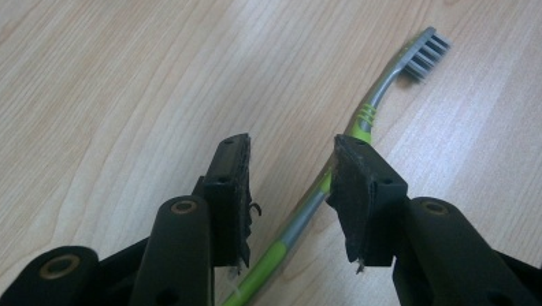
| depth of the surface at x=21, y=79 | 17.3 centimetres. |
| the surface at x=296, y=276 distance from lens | 14.7 centimetres. |
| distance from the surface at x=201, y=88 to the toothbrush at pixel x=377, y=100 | 9.5 centimetres. |
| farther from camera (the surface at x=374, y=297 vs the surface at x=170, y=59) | The surface at x=170, y=59. |
